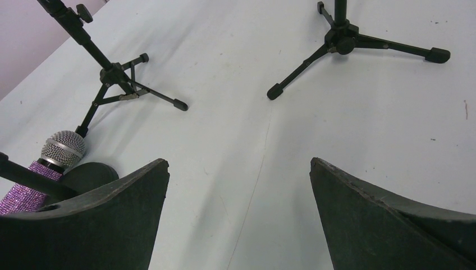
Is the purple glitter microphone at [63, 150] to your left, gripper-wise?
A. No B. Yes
B
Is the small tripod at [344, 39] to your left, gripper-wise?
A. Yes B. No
B
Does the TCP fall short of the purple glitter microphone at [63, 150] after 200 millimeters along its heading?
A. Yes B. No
B
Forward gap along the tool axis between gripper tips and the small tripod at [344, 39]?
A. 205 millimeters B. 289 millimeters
A
